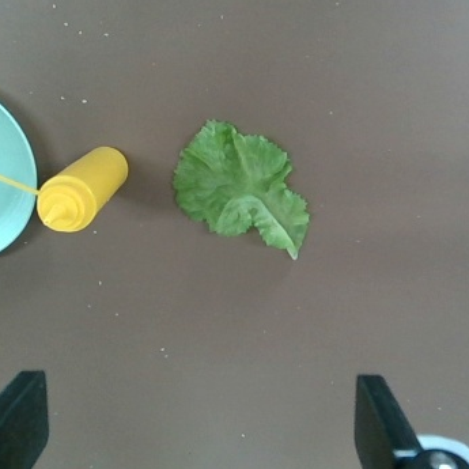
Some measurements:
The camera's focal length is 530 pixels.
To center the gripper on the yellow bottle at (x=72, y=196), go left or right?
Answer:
Pretty sure it's left.
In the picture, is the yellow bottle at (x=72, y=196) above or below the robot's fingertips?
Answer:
The yellow bottle at (x=72, y=196) appears above the robot's fingertips in the picture.
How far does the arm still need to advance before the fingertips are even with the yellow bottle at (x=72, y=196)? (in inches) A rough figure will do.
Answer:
10 in from the fingertips.
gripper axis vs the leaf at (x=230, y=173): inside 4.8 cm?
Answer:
Yes.
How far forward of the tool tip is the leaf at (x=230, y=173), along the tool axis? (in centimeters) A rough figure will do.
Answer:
40 cm more.
